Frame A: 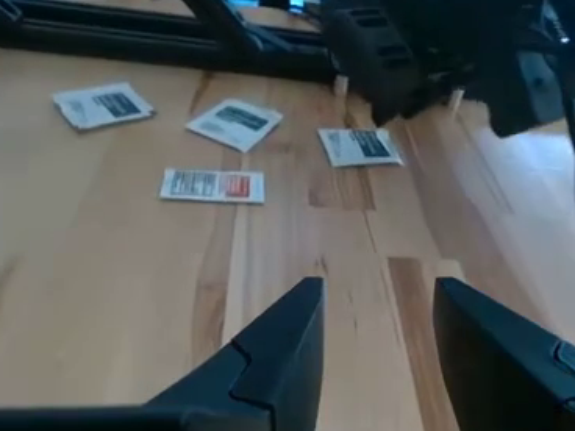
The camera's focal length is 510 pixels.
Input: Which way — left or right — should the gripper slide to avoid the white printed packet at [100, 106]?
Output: Right
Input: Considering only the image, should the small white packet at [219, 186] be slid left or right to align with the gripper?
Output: Right
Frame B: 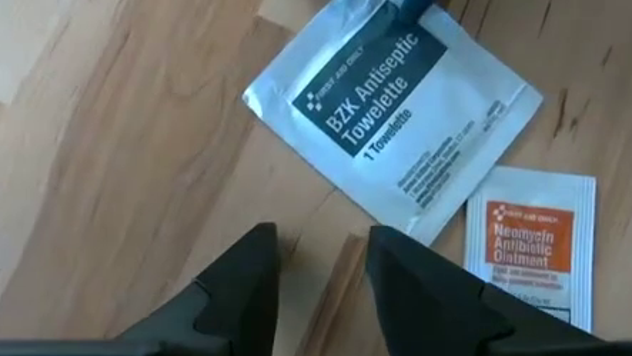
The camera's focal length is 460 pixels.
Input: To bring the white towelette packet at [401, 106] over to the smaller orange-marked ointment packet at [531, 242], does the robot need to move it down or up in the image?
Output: Down
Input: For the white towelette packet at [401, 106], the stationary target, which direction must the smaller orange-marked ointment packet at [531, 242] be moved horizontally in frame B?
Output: Left
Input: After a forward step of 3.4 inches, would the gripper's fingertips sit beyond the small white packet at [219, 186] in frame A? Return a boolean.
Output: False
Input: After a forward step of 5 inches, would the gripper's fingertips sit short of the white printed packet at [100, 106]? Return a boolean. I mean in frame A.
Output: True
